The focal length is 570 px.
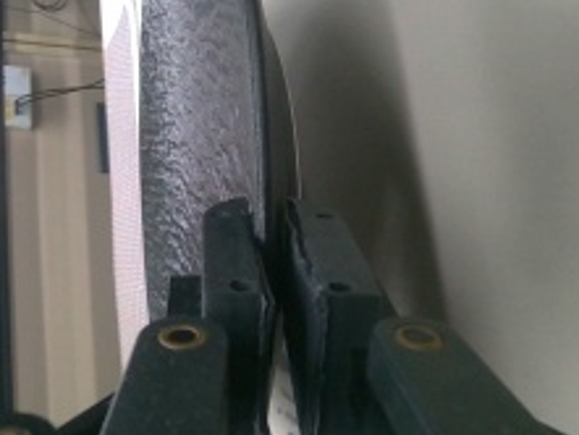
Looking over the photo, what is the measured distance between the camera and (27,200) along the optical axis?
4.672 ft

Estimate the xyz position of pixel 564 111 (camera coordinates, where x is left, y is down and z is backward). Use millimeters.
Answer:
(-57, -22, -128)

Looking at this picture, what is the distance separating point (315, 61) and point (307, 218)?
0.120 m

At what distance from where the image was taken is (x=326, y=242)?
0.305 feet

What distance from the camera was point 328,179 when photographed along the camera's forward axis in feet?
0.664

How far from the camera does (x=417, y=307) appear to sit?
16.6 centimetres

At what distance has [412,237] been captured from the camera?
0.168m

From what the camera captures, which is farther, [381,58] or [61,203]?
[61,203]

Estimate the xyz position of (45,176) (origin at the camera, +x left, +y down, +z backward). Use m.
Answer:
(0.658, -0.110, -1.462)

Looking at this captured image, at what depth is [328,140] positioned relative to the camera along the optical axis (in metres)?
0.202

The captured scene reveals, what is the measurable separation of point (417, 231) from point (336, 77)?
0.209 feet

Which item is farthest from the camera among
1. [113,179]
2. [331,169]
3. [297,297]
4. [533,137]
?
[113,179]

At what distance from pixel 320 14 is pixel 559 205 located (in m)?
0.113

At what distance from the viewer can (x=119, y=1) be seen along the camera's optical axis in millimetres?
473

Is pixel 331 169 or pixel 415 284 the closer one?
pixel 415 284

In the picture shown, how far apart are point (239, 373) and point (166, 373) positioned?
0.060 ft

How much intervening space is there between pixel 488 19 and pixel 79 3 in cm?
172.3

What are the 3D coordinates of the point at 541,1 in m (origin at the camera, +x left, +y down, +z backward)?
(-0.054, -0.047, -0.132)

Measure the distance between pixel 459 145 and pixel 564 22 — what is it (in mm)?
36

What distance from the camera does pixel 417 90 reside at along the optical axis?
164 millimetres

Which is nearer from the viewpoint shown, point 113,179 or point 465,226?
point 465,226

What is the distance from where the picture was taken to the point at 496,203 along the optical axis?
0.470ft

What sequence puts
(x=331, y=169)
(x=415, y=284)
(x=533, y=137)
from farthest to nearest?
(x=331, y=169)
(x=415, y=284)
(x=533, y=137)
